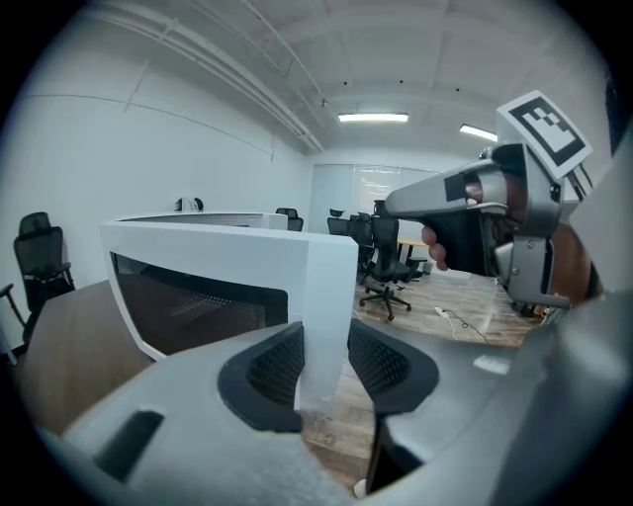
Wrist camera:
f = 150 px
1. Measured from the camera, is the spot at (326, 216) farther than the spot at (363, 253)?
Yep
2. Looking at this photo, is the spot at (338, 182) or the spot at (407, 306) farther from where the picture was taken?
The spot at (338, 182)
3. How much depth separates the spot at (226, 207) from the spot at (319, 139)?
1.51 m
